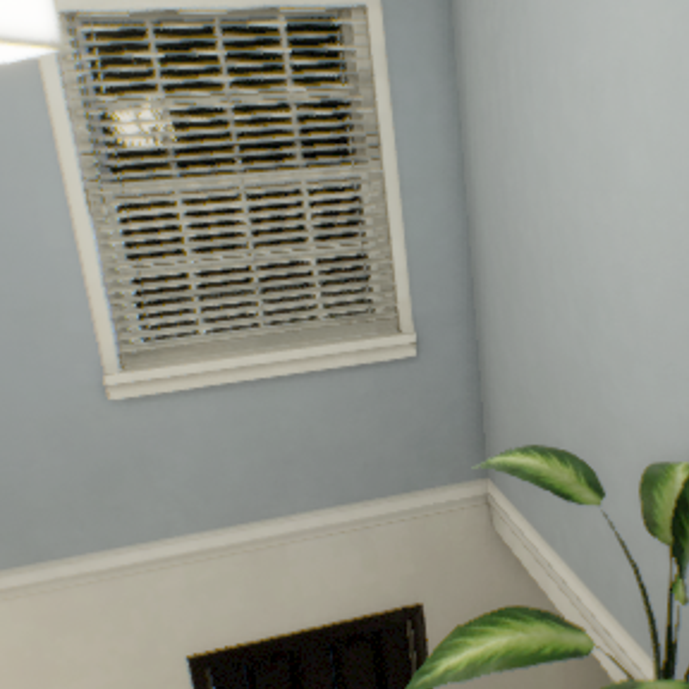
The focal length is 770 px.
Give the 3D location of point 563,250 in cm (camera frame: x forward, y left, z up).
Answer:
(242, -72, 30)

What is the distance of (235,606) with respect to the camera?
3625mm

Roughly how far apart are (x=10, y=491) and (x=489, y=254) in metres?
2.21

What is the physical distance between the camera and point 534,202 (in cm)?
261

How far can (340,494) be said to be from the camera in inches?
142

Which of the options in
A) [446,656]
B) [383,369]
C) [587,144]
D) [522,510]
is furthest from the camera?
[383,369]

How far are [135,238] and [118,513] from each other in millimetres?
1179

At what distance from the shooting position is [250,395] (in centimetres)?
345

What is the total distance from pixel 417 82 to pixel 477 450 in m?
1.70

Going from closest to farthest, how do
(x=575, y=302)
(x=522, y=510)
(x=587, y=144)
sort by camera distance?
(x=587, y=144), (x=575, y=302), (x=522, y=510)

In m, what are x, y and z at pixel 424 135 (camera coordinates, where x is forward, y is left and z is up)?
(3.34, -0.37, 0.90)

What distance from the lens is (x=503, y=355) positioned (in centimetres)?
318

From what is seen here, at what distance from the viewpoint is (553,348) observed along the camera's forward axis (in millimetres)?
2608

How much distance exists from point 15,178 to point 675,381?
2.56m

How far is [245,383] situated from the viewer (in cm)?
344

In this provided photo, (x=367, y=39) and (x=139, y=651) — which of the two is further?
(x=139, y=651)

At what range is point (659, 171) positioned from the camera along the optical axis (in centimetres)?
179

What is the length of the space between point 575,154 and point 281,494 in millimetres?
2060

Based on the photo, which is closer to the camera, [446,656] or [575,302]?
[446,656]

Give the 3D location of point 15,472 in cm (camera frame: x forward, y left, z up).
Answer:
(339, 131, -54)

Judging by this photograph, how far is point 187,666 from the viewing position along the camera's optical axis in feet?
12.0

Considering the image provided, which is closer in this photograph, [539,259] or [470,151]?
[539,259]

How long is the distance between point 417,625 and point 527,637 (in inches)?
98.8
